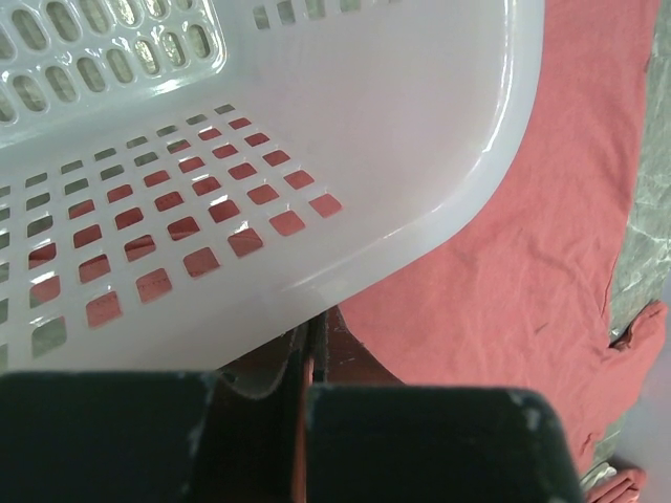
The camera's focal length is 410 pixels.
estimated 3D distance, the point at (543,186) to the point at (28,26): 28.8 centimeters
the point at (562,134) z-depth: 27.0 centimeters
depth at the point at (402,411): 3.2 centimeters
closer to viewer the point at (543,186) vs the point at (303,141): the point at (303,141)
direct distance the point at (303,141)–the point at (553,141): 20.2 centimeters
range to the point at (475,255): 27.6 centimeters
